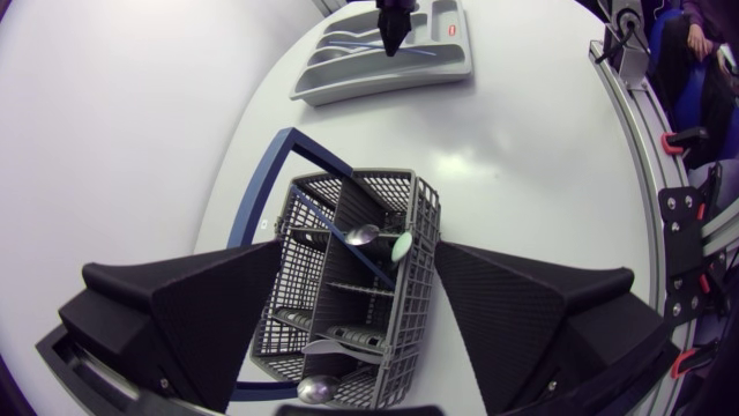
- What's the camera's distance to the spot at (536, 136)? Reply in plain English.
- 29.2 centimetres.
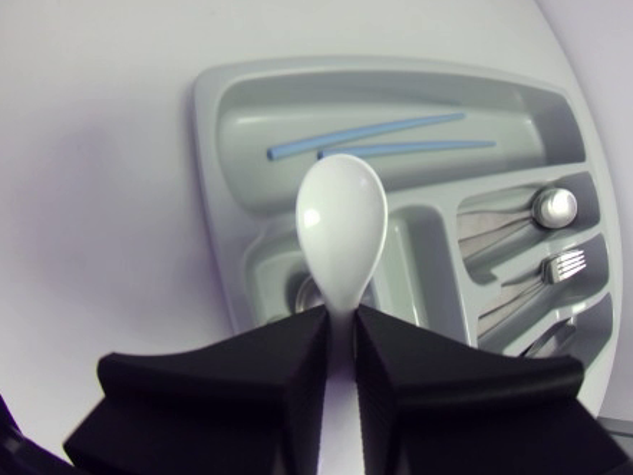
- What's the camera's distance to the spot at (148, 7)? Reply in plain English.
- 16.4 centimetres.
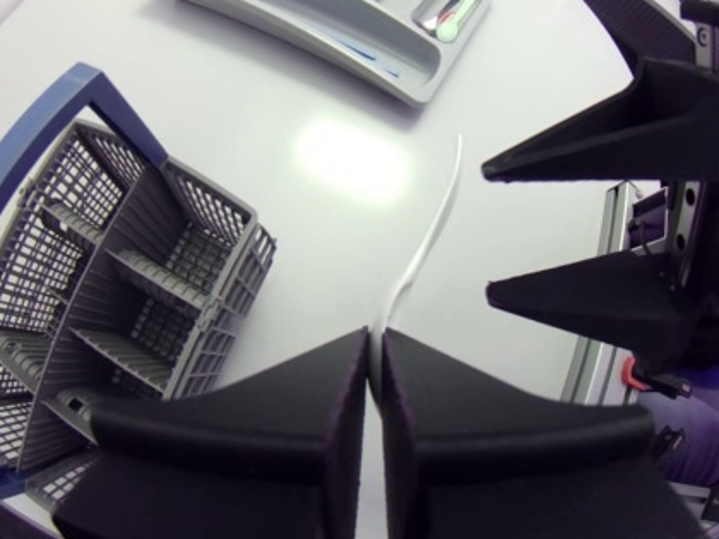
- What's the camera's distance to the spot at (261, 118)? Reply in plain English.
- 33.5 centimetres.
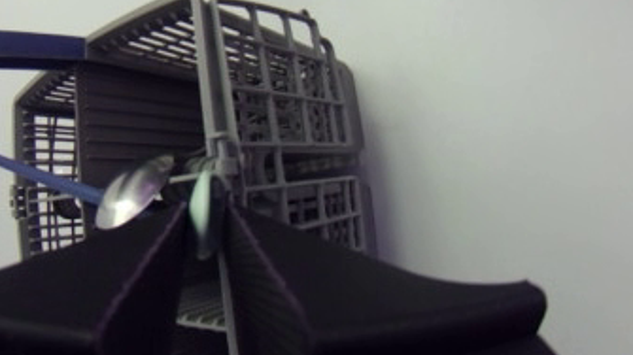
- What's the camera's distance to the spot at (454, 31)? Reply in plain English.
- 19.6 centimetres.
